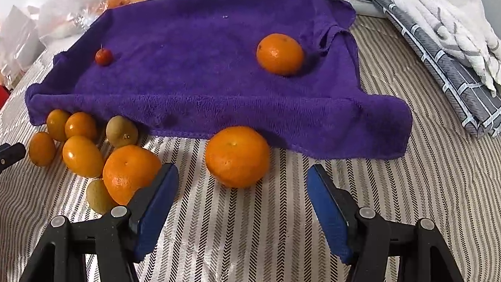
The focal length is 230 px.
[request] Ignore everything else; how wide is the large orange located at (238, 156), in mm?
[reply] 39 millimeters
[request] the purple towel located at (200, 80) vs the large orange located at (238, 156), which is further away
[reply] the purple towel
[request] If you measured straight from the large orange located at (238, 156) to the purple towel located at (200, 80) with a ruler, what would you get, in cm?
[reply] 10.3 centimeters
